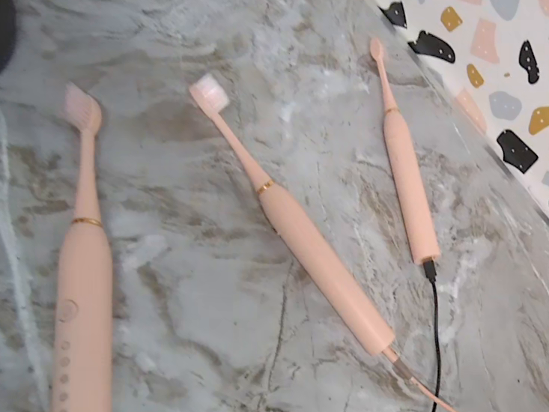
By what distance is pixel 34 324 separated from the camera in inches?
11.27

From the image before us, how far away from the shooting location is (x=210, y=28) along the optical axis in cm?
42.6

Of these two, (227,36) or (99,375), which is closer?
(99,375)

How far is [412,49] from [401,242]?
0.254 metres

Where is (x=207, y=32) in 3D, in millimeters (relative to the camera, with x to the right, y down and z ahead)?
(-41, -114, 423)

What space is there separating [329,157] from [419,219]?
0.289 ft

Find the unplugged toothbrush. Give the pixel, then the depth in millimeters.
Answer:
[79, 323], 274 millimeters

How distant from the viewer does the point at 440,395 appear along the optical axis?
37.8 centimetres

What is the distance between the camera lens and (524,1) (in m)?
0.496

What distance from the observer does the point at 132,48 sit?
38.5 cm

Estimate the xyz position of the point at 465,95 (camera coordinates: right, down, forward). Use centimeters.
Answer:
(22.3, -12.2, 58.2)

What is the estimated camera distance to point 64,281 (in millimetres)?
284

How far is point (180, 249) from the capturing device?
13.28 inches

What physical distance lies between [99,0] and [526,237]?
43.2 cm

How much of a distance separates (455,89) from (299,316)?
0.361 metres

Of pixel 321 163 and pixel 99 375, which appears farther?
pixel 321 163

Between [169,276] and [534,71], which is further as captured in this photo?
[534,71]

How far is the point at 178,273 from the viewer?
1.083 feet
